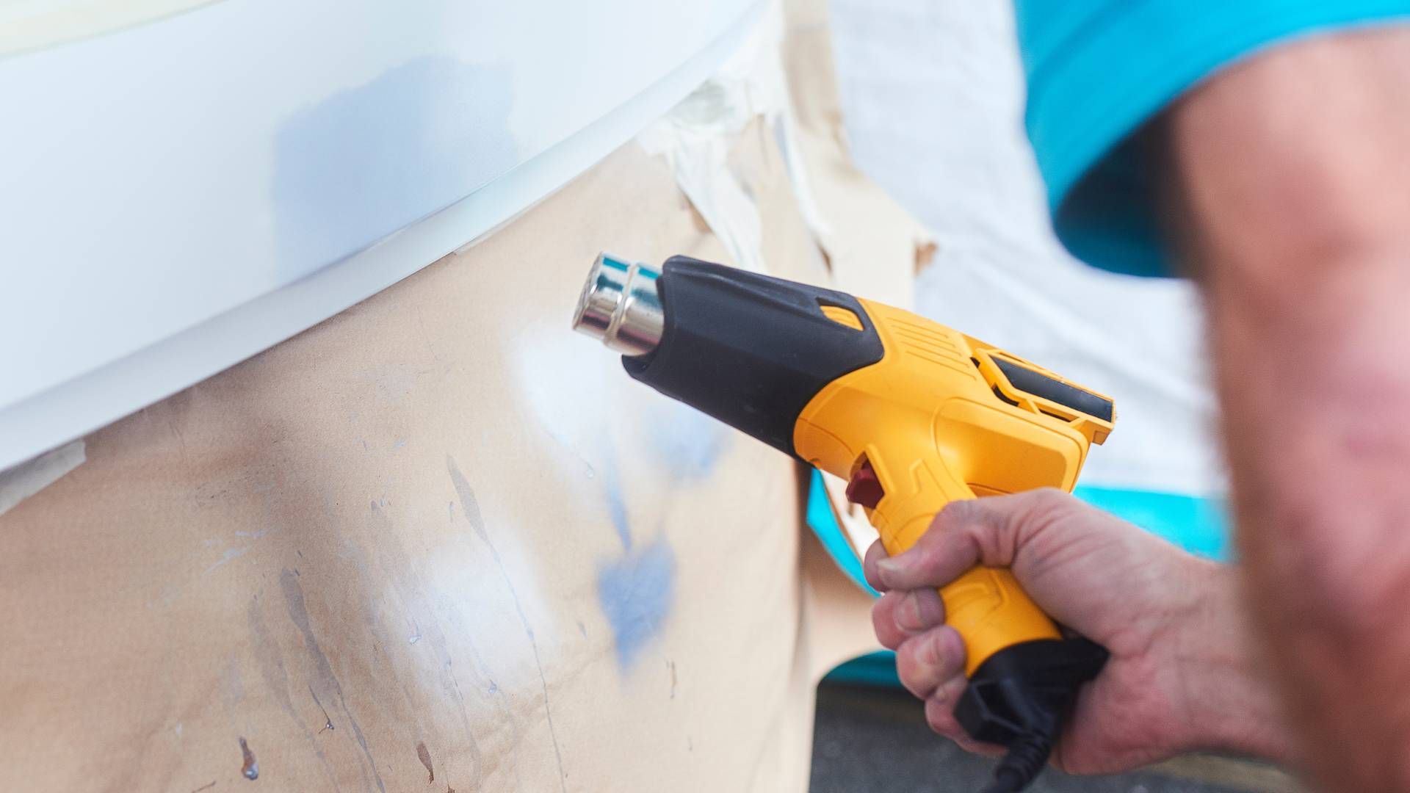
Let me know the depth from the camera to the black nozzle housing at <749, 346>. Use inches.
23.0
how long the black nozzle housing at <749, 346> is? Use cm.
11.2
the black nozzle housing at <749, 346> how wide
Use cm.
6.8
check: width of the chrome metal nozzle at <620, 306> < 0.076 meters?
yes
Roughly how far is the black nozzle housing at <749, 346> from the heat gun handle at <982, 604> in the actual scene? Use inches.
5.8
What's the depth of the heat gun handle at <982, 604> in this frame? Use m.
0.565
